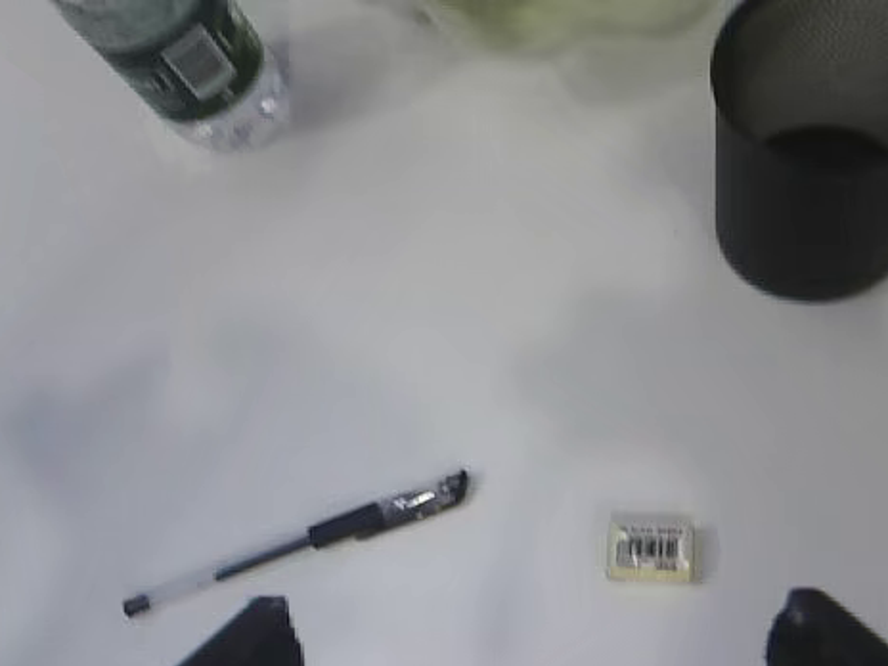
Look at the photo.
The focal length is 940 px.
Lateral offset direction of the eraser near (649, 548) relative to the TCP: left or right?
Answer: right
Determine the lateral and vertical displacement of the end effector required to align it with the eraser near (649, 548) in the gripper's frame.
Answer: Right: 4.9 centimetres, down: 11.6 centimetres
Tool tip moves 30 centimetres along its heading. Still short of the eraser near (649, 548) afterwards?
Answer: No
